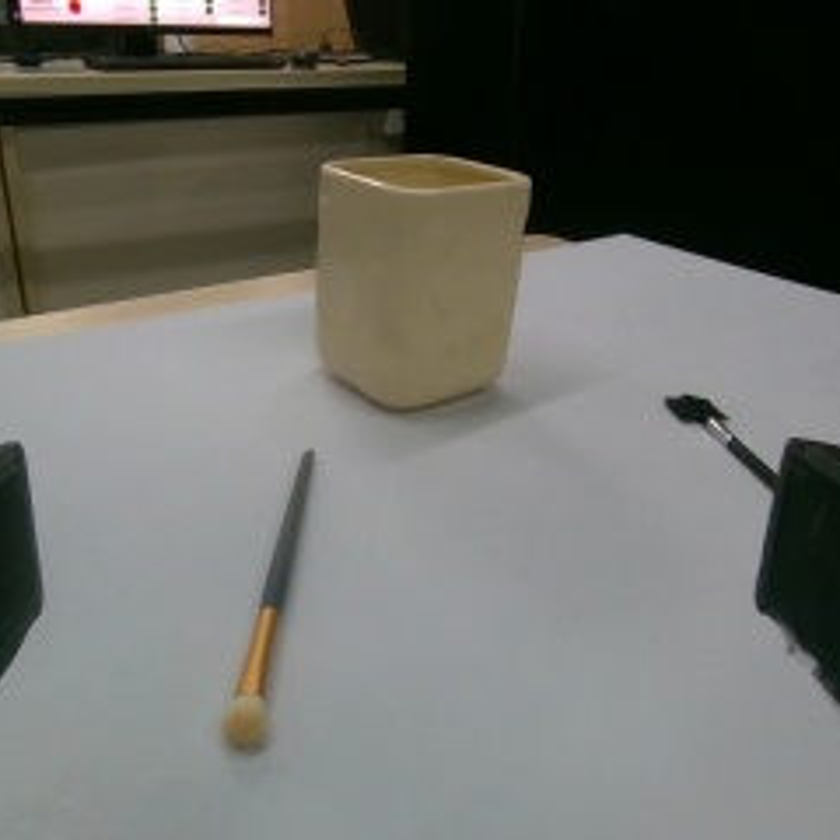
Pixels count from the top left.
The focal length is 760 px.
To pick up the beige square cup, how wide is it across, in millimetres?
98 mm
